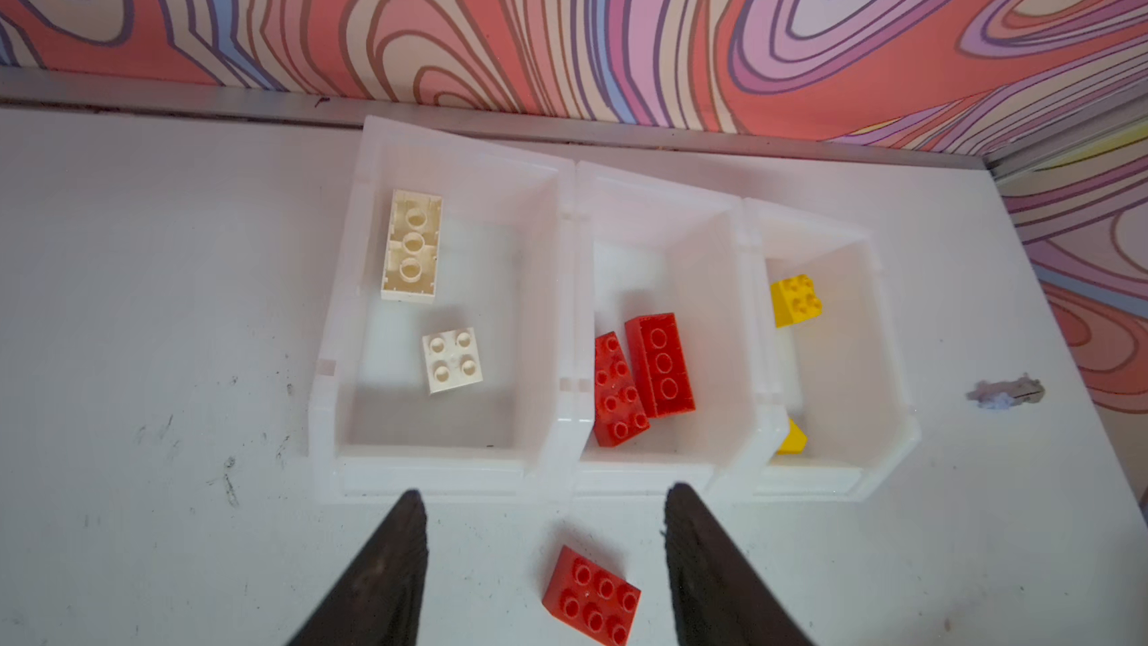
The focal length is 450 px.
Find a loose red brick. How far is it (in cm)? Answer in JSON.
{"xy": [592, 598], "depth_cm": 25.7}
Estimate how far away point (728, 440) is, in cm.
27.3
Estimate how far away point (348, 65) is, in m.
0.319
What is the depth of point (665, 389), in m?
0.310
